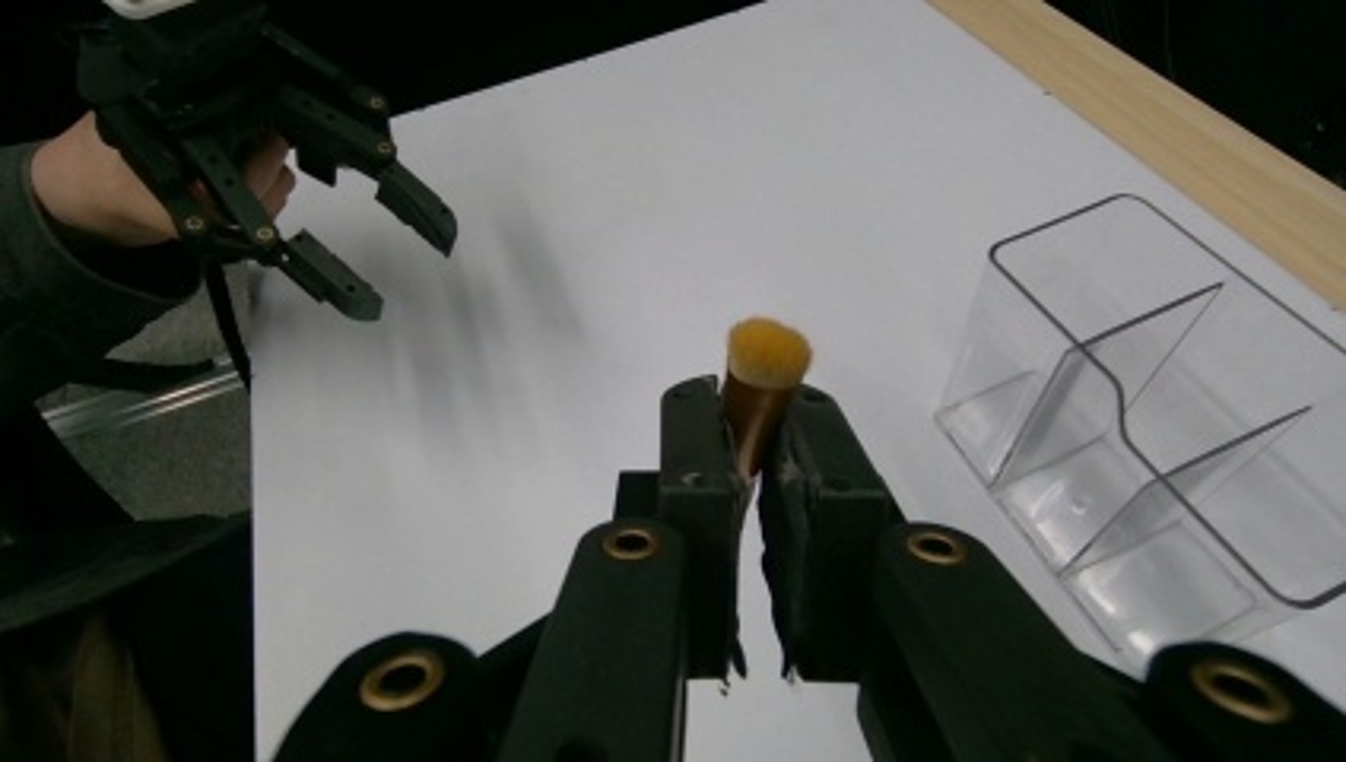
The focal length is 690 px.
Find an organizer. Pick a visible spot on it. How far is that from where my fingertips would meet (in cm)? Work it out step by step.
Where the fingertips would meet: pixel (726, 434), depth: about 11.2 cm
Organizer: pixel (1077, 411), depth: about 21.3 cm
Forward = object depth - fingertip depth = 21.3 - 11.2 = 10.1 cm
Right of the fingertips: about 11.8 cm
Down from the fingertips: about 0.0 cm
Distance = sqrt(forward^2 + right^2 + down^2) = sqrt(10.1^2 + 11.8^2 + 0.0^2) = 15.5 cm
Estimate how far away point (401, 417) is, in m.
0.345
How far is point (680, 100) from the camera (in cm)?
47.1
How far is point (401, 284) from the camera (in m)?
0.400
